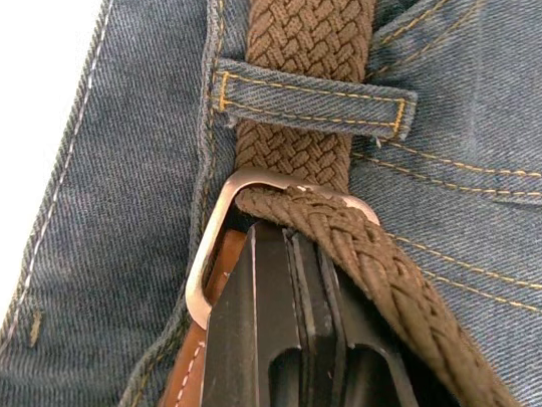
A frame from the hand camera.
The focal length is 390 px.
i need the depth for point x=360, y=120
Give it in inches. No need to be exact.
It's roughly 4 inches from the lens.

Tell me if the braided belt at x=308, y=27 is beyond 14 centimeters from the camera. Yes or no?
no

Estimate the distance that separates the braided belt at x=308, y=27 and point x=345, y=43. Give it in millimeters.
The distance is about 10 millimeters.

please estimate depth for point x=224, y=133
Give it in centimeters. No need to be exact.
Its depth is about 10 centimeters.

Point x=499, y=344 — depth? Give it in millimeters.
Roughly 109 millimeters from the viewpoint.

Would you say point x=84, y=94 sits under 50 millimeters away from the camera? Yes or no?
no

